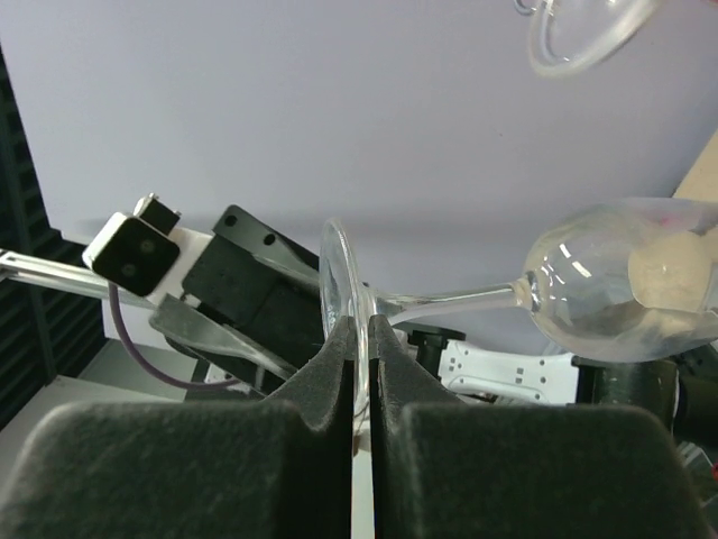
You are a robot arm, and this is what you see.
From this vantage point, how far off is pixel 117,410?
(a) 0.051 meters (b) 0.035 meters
(b) 0.035 meters
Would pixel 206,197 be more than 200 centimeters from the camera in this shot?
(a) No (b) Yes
(a) No
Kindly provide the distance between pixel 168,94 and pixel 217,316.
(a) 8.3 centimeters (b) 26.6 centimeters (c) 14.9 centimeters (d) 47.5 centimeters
(d) 47.5 centimeters
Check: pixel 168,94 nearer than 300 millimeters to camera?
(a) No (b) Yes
(a) No
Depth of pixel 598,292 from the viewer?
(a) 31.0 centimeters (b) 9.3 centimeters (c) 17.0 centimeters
(c) 17.0 centimeters
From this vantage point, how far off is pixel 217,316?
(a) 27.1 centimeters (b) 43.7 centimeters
(a) 27.1 centimeters
